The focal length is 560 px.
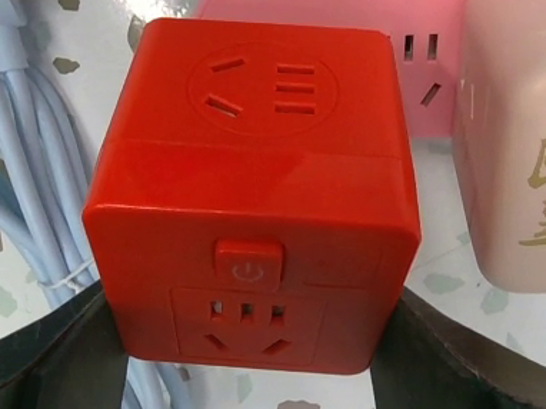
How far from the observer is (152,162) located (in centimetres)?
10.0

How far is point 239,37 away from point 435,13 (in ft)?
0.19

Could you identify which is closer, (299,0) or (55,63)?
(299,0)

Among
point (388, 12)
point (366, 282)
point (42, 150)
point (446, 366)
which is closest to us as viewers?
point (446, 366)

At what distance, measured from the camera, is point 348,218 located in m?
0.10

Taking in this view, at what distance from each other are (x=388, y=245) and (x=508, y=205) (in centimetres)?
3.4

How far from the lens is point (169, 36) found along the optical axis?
0.398ft

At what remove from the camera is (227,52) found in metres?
0.12

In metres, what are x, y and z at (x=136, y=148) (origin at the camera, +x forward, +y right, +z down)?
(0.102, -0.025, -0.010)

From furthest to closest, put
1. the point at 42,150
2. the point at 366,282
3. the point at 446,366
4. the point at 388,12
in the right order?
the point at 42,150
the point at 388,12
the point at 366,282
the point at 446,366

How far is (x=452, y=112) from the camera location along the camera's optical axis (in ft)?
0.54

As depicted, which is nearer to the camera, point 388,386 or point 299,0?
point 388,386

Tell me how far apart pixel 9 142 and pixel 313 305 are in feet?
0.43

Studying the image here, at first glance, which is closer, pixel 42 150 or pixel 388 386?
pixel 388 386

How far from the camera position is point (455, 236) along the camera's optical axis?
20.8cm

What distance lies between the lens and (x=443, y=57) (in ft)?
0.51

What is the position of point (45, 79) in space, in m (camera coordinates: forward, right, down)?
(0.209, -0.086, -0.047)

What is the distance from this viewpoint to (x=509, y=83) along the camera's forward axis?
10.6cm

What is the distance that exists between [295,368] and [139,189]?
0.06 meters

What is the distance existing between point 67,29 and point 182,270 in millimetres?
139

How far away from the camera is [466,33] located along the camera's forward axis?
139 millimetres

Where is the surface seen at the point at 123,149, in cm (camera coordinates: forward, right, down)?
(10.1, -2.7, -1.0)

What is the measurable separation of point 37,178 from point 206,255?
122 millimetres
